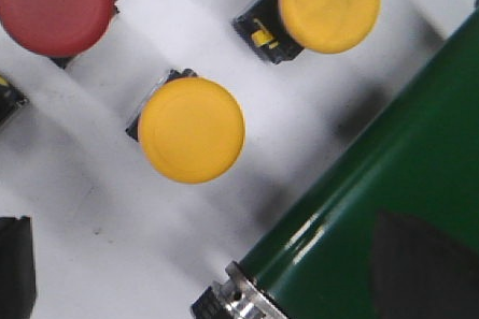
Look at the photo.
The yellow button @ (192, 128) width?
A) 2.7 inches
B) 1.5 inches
B) 1.5 inches
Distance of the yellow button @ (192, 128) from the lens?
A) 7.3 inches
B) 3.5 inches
A) 7.3 inches
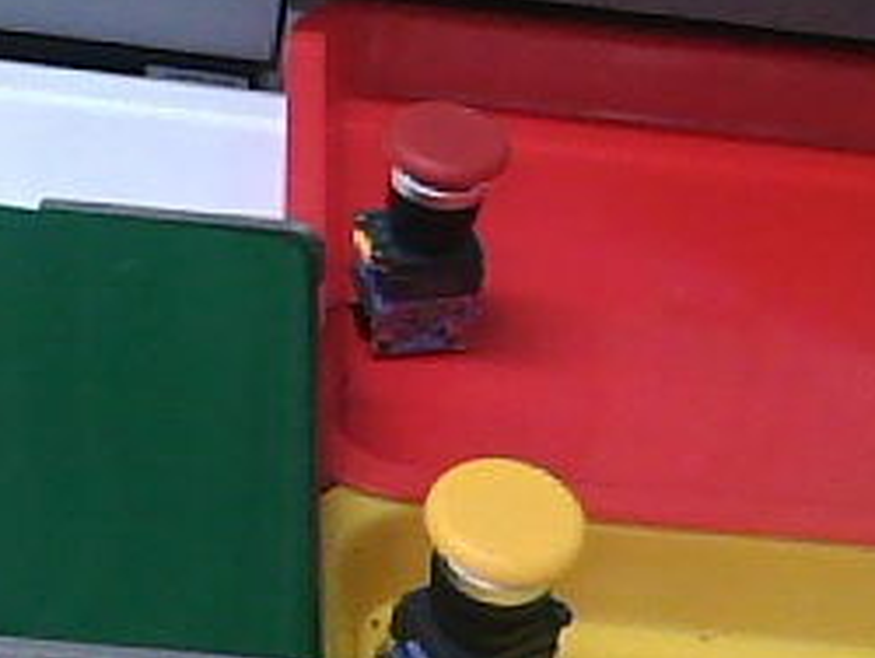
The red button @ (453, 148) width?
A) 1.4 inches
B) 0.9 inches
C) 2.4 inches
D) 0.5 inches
A) 1.4 inches
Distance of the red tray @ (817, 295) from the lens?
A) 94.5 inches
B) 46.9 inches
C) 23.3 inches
C) 23.3 inches
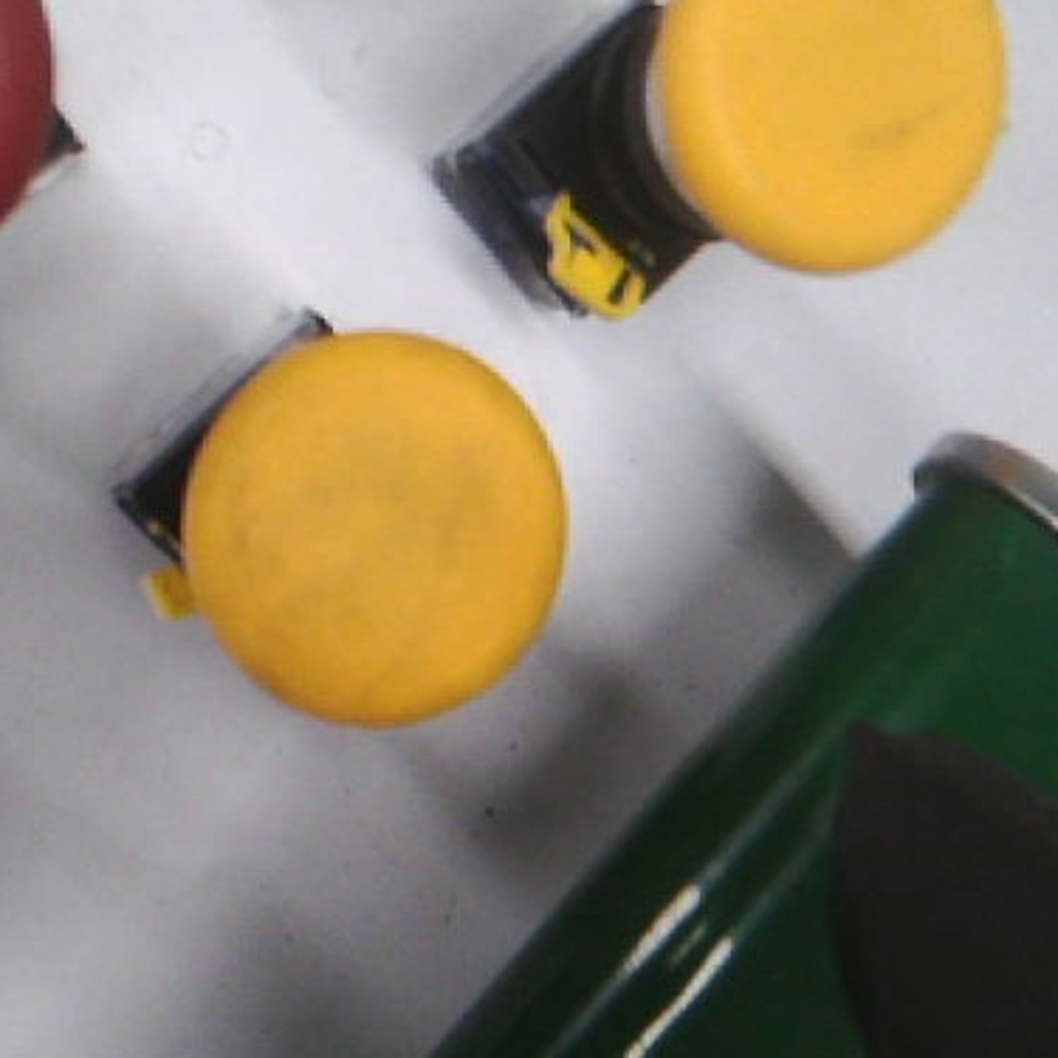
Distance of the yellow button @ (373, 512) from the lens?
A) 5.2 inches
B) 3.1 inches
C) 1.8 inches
A) 5.2 inches
